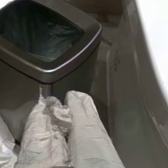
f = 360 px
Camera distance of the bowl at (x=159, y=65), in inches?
19
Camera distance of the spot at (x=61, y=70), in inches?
25
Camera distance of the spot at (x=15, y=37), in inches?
30
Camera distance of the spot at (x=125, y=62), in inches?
24
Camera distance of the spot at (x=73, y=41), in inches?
29
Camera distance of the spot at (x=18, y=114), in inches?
30
